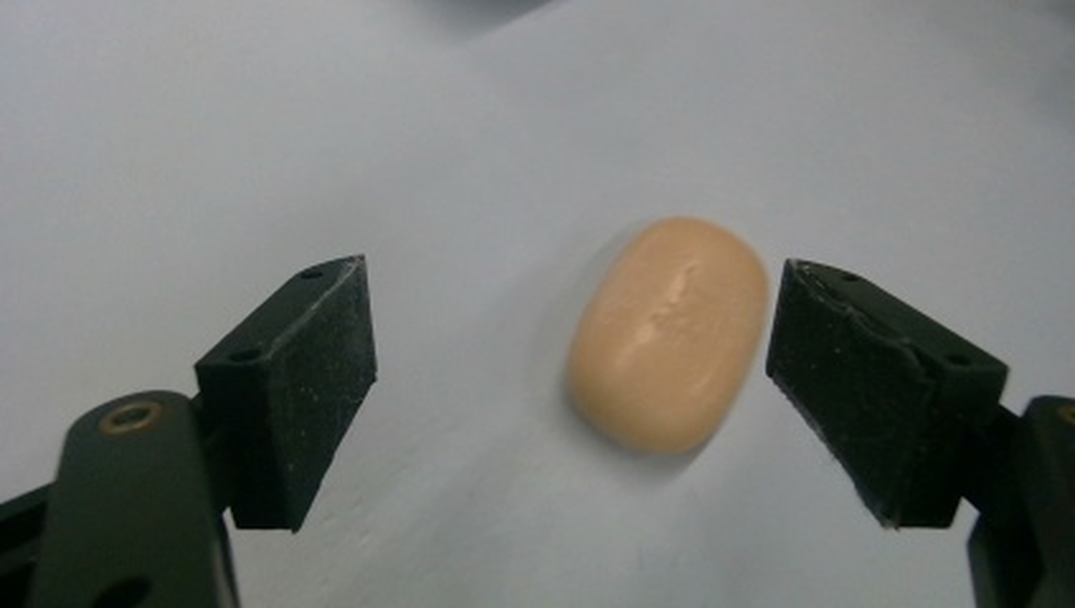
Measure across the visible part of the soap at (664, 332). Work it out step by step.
Real size ~ 5.8 cm
Endpoints: (593, 297), (747, 374)
Size in the image = sqrt((747 - 593)**2 + (374 - 297)**2) = 172 px
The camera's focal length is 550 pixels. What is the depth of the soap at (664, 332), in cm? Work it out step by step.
Distance from the camera = focal length * real size / size in the image = 550 * 5.8 / 172 = 18.5 cm
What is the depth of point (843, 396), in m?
0.084
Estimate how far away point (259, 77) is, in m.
0.246
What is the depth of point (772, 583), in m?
0.173
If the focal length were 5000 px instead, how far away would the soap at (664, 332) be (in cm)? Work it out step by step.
Distance from the camera = focal length * real size / size in the image = 5000 * 5.8 / 172 = 168.6 cm
